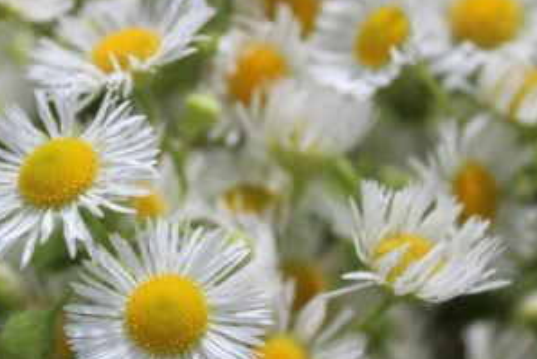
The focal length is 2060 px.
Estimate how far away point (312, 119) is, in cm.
19.9
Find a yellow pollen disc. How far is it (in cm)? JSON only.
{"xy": [166, 314], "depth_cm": 17.9}
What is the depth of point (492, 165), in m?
0.205
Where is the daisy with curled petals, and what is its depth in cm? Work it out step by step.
Pixel: (168, 316)
Opposite edges: (76, 356), (256, 278)
Size in pixels = sqrt((256 - 76)**2 + (356 - 278)**2) = 196 px
Real size ~ 1.7 cm
Distance from the camera = focal length * real size / size in pixels = 2060 * 1.7 / 196 = 17.9 cm
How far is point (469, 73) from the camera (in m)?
0.209
